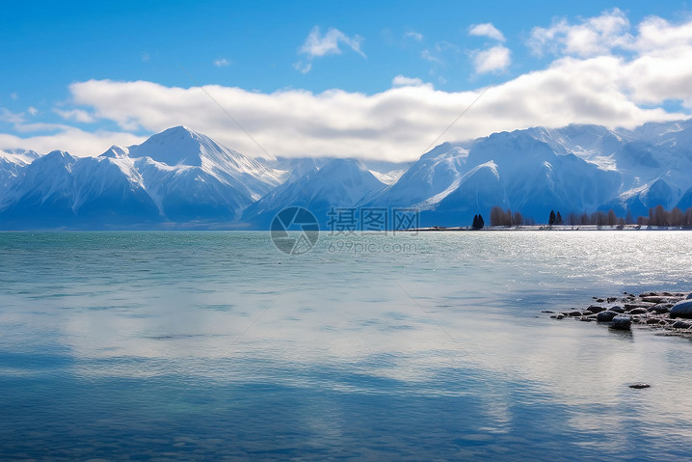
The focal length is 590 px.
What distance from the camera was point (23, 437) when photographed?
533 inches

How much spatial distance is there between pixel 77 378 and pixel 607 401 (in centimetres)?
1629

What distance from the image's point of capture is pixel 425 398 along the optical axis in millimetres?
16759

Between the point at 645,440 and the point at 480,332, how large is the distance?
14862 millimetres

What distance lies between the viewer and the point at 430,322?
31.0 m

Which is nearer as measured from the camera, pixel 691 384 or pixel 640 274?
pixel 691 384

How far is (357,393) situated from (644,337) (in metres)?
16.2

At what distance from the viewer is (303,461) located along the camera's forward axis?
12.3 meters

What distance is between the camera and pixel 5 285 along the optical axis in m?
51.3

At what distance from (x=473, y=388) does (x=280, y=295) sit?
27487mm

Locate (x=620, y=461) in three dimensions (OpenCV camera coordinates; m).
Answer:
(5.64, 4.75, 12.07)

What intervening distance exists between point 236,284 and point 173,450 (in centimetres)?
4129

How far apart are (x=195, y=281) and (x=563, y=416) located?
150ft

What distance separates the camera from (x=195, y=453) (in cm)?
1261

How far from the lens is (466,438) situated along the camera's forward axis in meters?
13.5

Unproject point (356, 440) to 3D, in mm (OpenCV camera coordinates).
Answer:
(233, 4823, 13498)

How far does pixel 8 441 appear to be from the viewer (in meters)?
13.3

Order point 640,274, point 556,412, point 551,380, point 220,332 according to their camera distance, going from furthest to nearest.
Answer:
point 640,274 > point 220,332 > point 551,380 > point 556,412

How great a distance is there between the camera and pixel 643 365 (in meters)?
20.7

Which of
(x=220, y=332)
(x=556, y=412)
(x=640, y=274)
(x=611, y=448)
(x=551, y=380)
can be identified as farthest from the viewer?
(x=640, y=274)

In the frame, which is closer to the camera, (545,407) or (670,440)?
(670,440)

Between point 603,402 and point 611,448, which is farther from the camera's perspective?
point 603,402

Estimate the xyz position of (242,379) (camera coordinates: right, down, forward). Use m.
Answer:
(-3.38, 4.84, 19.09)
